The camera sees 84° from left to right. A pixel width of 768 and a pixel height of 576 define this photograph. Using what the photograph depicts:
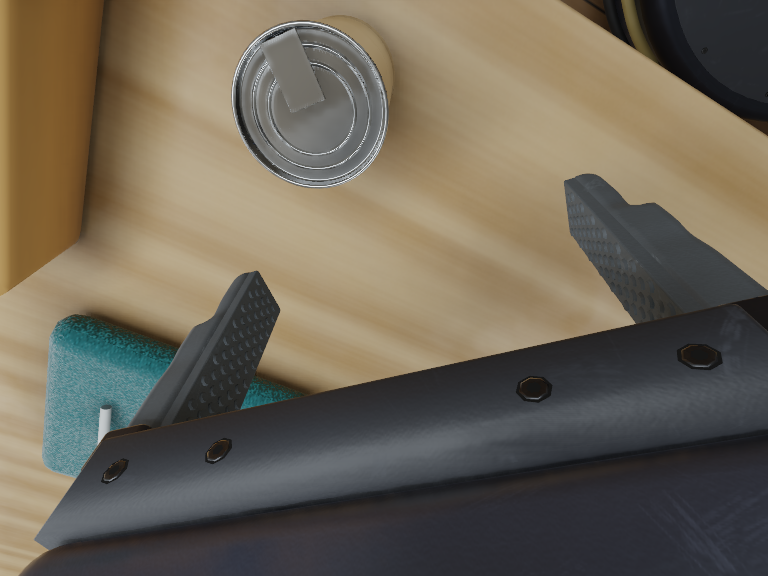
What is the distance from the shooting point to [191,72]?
0.794 ft

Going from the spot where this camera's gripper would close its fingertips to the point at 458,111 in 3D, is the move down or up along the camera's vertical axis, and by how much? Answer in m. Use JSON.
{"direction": "up", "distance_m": 0.089}

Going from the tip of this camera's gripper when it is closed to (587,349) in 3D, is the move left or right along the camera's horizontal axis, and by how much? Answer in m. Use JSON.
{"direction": "right", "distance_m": 0.021}

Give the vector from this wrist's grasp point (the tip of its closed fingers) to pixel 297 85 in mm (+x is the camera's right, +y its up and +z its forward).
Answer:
(-39, 59, -2)

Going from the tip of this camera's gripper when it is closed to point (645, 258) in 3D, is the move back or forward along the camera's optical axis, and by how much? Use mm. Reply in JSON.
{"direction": "back", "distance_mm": 61}

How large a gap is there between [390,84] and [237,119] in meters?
0.074

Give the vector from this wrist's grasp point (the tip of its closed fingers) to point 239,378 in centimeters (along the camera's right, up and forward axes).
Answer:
(-5.3, -4.1, -2.3)

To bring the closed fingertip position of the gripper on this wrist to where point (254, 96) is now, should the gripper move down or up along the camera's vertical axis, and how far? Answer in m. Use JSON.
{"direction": "up", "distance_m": 0.057}

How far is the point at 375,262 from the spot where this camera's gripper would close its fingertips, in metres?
0.150

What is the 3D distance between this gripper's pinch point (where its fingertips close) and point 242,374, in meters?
0.069

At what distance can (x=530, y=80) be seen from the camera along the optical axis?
237mm

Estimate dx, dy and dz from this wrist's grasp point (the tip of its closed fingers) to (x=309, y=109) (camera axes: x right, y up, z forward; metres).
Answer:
(-0.036, 0.053, 0.004)

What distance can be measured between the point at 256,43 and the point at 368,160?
5.4 cm

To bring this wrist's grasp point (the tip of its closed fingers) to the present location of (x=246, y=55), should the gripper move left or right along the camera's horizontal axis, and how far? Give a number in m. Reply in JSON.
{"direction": "left", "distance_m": 0.055}

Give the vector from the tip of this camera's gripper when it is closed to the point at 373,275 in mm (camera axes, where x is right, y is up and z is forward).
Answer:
(-16, -4, 155)

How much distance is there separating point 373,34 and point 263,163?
0.317 feet

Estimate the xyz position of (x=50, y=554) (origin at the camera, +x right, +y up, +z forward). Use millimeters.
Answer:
(-49, -40, 64)

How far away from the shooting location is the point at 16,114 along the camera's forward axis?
196 mm

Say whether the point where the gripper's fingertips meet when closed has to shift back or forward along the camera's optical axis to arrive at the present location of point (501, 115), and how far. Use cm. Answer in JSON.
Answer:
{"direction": "forward", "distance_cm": 9.2}

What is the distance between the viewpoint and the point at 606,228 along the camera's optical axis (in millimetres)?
109
